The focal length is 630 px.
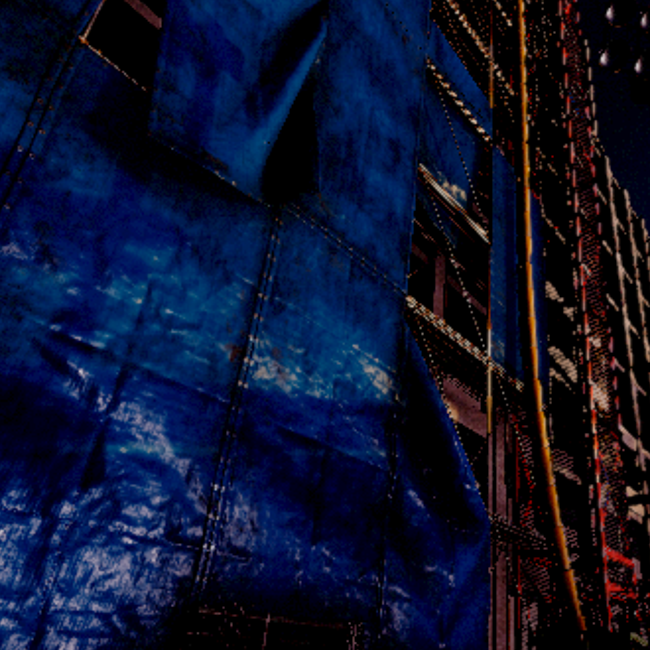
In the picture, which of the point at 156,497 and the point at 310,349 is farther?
the point at 310,349

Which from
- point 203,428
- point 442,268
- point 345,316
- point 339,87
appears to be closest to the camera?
point 203,428

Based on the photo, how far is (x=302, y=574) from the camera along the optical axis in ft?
33.5

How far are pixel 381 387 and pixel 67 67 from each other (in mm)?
7630

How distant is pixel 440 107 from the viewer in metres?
18.6

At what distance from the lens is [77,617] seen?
7644mm

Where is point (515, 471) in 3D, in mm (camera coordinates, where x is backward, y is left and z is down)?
(-19786, -6115, 4659)

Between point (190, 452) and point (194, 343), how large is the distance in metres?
1.53

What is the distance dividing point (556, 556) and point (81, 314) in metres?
12.1

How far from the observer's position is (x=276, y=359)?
1071 centimetres

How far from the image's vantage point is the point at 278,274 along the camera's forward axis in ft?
36.6

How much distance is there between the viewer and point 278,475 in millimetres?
10240

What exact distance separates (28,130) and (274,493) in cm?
608

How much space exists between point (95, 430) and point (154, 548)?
1676mm

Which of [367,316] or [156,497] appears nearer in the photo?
[156,497]

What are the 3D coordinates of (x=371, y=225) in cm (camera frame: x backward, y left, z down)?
(-1364, -105, -219)

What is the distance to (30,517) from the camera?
7.49 m

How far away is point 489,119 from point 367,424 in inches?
512

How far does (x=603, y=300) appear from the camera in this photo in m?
22.6

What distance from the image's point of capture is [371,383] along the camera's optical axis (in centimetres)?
1250

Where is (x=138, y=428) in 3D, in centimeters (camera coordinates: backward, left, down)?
(-863, 233, 130)

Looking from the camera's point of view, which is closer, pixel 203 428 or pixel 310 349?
pixel 203 428

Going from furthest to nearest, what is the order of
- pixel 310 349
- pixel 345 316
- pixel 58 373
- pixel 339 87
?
pixel 339 87
pixel 345 316
pixel 310 349
pixel 58 373
